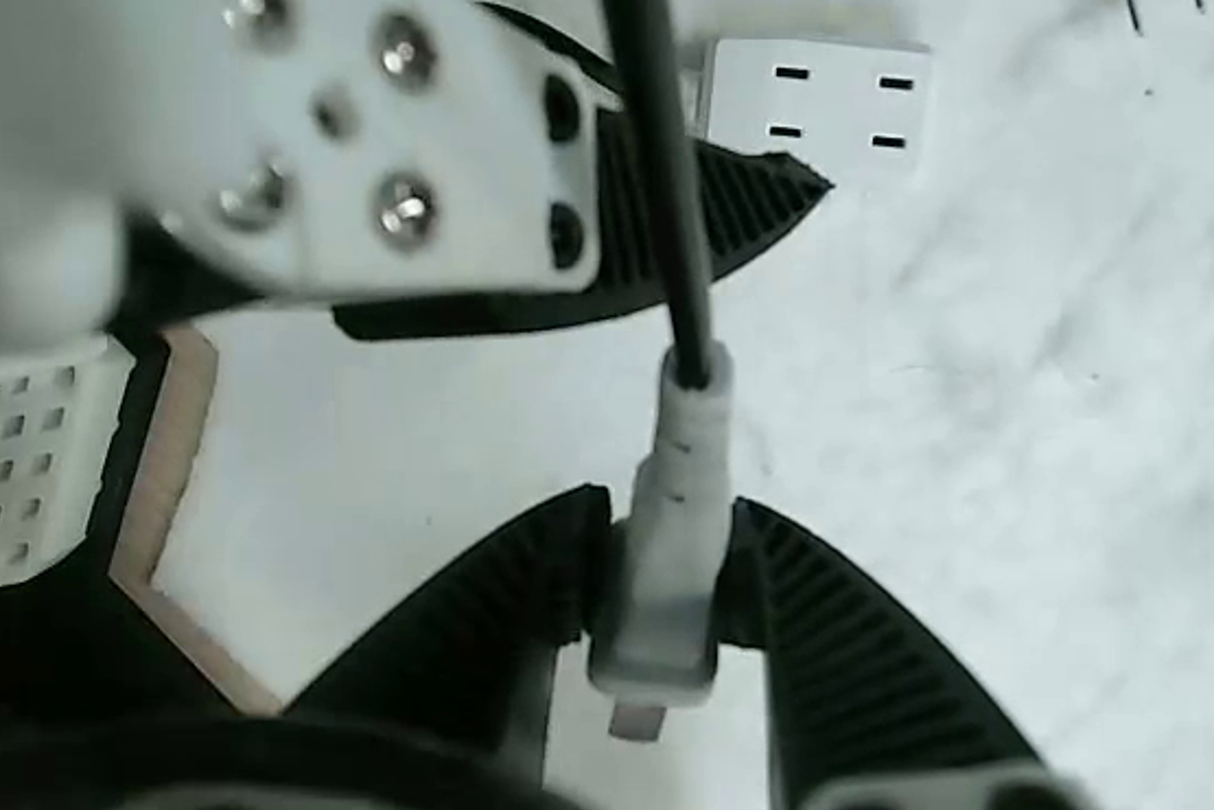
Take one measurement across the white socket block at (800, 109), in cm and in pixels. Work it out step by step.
Real size ~ 5.0 cm
Edges: (701, 104), (926, 117)
Size in pixels = sqrt((926 - 701)**2 + (117 - 104)**2) = 225 px
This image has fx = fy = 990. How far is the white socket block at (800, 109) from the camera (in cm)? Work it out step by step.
Depth = focal length * real size / size in pixels = 990 * 5.0 / 225 = 22.0 cm
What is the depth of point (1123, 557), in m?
0.240
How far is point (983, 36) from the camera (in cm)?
21.7
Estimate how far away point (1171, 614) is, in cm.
24.3
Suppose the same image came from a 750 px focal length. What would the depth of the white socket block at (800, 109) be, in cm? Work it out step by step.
Depth = focal length * real size / size in pixels = 750 * 5.0 / 225 = 16.7 cm
